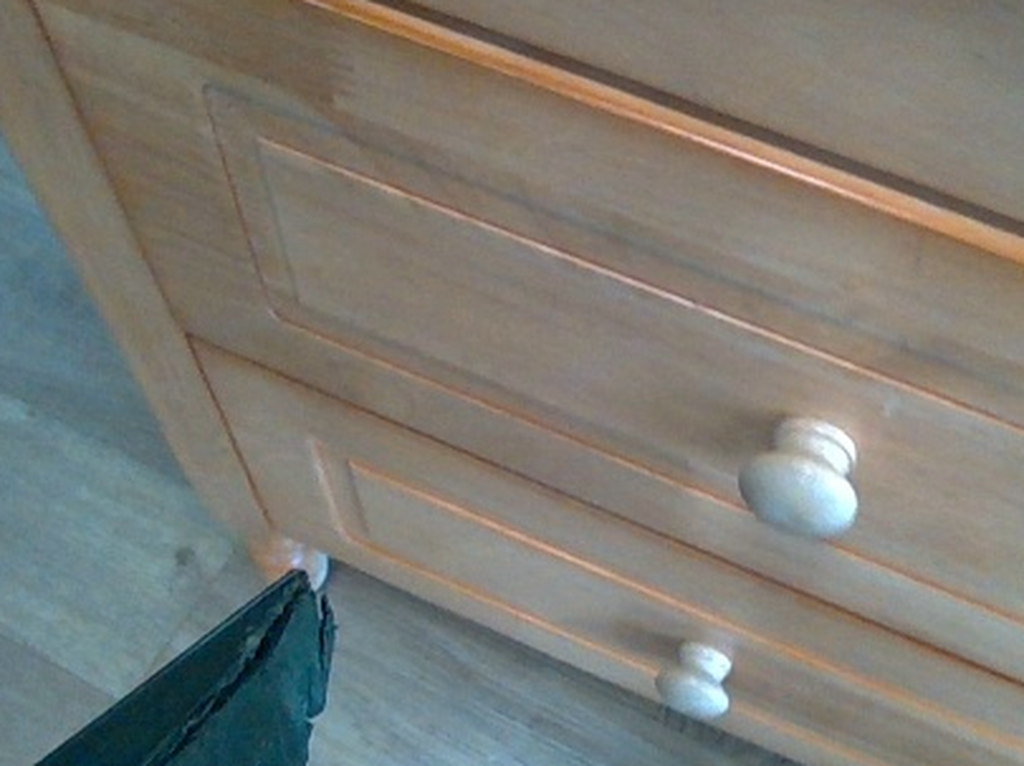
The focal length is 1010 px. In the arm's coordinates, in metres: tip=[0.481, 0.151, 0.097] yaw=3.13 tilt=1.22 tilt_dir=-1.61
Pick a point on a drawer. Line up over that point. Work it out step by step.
Drawer: pixel (529, 307)
Going straight down, the gripper lands: below the picture
Offset right in the picture ≈ -0.024 m
Offset up in the picture ≈ 0.104 m
Picture right, in the arm's axes = (cos(yaw), sin(yaw)) = (cos(3.13), sin(3.13)) = (-1.000, 0.012)
Picture up, in the arm's axes = (-sin(yaw), cos(yaw)) = (-0.012, -1.000)
Move = offset right × picture right + offset up × picture up = -0.024 × (-1.000, 0.012) + 0.104 × (-0.012, -1.000) = (0.023, -0.104) m
Target = tip + move = (0.481, 0.151) + (0.023, -0.104) = (0.504, 0.047) m
Distance to move = √(0.023² + (-0.104)²) = 0.107 m
Lined up before the move (within 0.02 m)? 0.107 ≥ 0.02, so no
